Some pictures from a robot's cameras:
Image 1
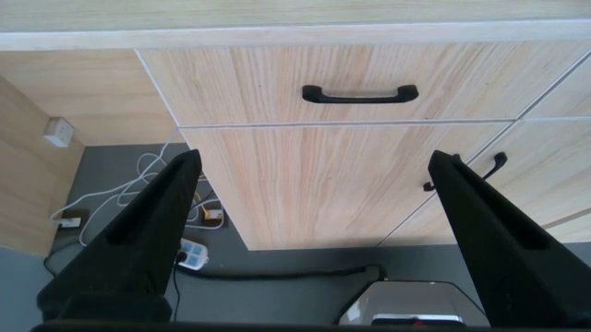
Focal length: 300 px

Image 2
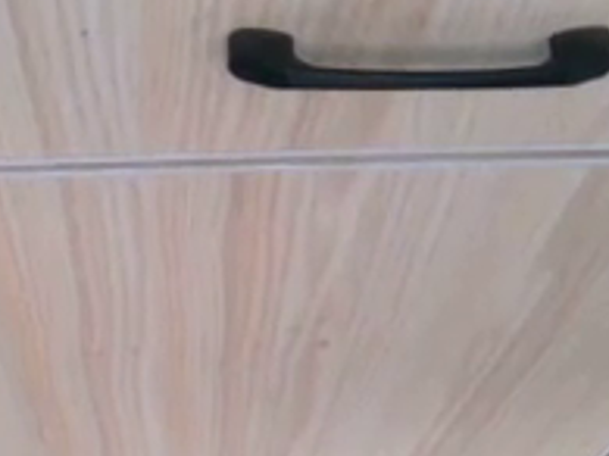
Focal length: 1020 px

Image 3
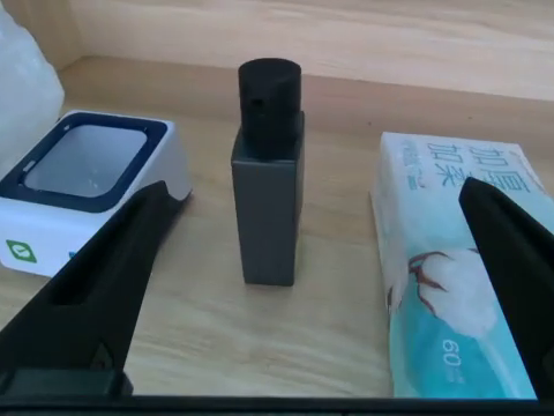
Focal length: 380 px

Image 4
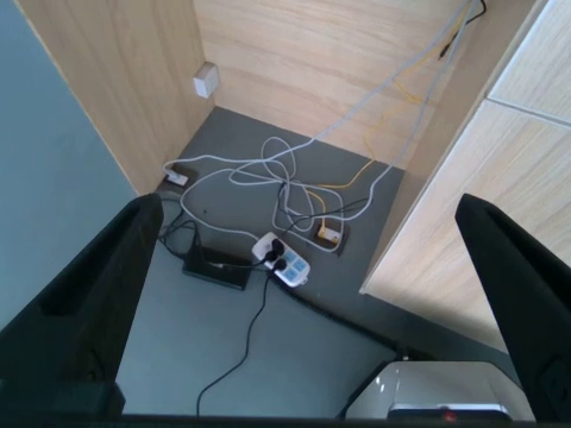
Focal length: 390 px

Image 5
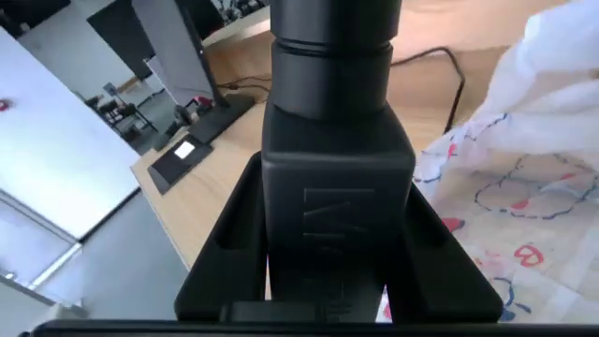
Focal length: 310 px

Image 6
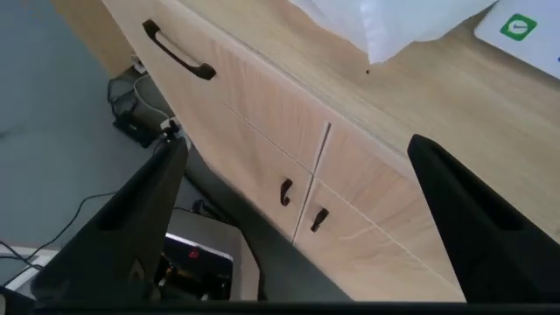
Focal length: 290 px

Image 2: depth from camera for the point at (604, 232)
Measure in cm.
about 48.6 centimeters
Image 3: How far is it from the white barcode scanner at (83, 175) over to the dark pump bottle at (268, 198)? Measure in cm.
about 14.3 centimeters
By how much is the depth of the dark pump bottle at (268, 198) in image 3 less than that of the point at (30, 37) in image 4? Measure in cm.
61.0 centimeters
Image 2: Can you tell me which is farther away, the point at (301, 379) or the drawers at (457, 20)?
the point at (301, 379)
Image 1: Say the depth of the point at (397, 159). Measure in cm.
about 50.3 centimeters
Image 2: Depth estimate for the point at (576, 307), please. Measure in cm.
about 54.7 centimeters
